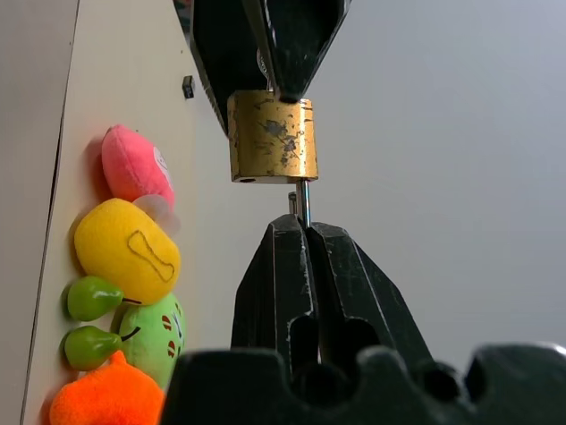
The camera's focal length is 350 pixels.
Operator: Which is the more distant of the point at (345, 267) and the point at (248, 123)?
Robot: The more distant is the point at (248, 123).
Operator: Which is the more distant of the point at (224, 367) and the point at (133, 177)?
Robot: The more distant is the point at (133, 177).
Operator: Which is the more distant of the point at (91, 21) and the point at (5, 336)?
Robot: The more distant is the point at (91, 21).
Operator: Need depth of the point at (257, 135) from the camera.
Robot: Maybe 9.6 centimeters.
Operator: How far is it from the point at (133, 177) over to the point at (224, 367)?
Robot: 25.8 centimeters
Operator: Find the distance between the point at (91, 21) and the point at (257, 135).
Robot: roughly 30.6 centimeters
